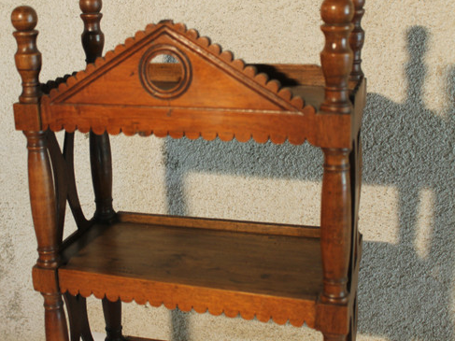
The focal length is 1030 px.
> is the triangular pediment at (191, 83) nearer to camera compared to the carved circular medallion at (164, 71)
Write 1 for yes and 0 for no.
1
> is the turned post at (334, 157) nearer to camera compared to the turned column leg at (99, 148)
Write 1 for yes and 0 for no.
1
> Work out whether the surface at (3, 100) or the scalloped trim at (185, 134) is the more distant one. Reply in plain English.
In terms of distance to the camera, between the surface at (3, 100) and the scalloped trim at (185, 134) the larger belongs to the surface at (3, 100).
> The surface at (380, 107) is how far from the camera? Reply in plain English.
Looking through the camera, the surface at (380, 107) is about 221 centimetres away.
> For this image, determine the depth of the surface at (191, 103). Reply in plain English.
The distance from the camera to the surface at (191, 103) is 176 centimetres.
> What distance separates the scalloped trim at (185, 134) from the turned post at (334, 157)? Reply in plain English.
The actual distance between the scalloped trim at (185, 134) and the turned post at (334, 157) is close to 26 centimetres.
